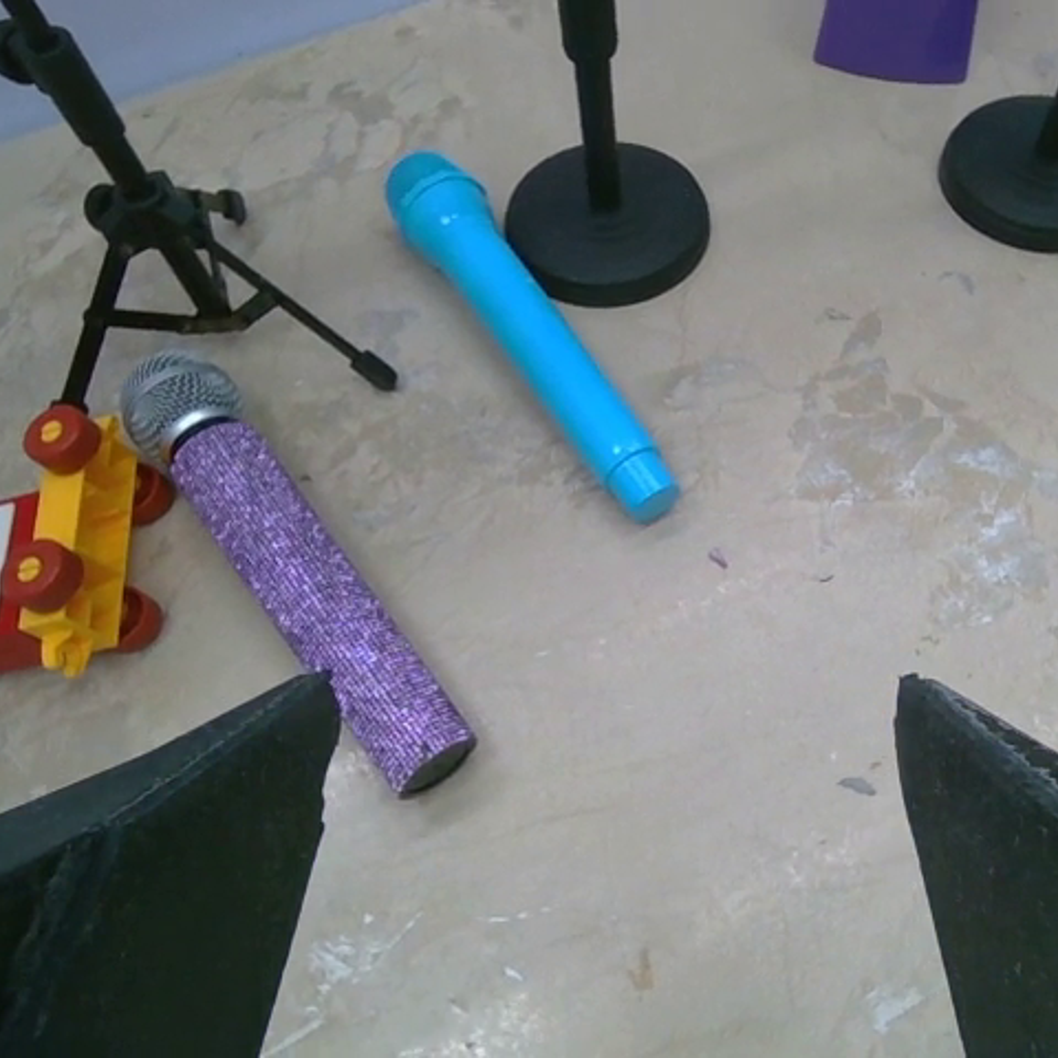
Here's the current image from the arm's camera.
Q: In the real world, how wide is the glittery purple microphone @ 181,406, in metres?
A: 0.038 m, roughly.
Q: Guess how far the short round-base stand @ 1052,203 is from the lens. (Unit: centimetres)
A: Depth: 49.5 cm.
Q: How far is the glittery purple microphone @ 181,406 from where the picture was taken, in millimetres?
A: I'd estimate 411 mm.
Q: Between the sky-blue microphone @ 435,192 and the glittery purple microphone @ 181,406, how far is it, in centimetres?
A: Around 15.9 cm, point to point.
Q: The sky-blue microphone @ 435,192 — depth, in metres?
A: I'd say 0.467 m.
